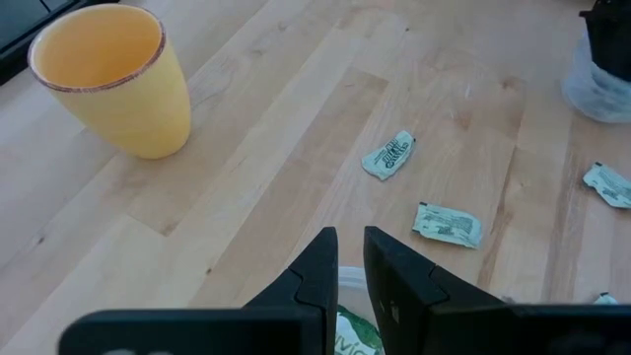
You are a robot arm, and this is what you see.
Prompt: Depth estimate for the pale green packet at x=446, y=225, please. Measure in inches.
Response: Around 10.3 in.

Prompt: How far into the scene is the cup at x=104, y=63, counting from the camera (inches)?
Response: Approximately 9.6 in.

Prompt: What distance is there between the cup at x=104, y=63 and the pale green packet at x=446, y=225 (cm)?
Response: Estimated: 30.0 cm.

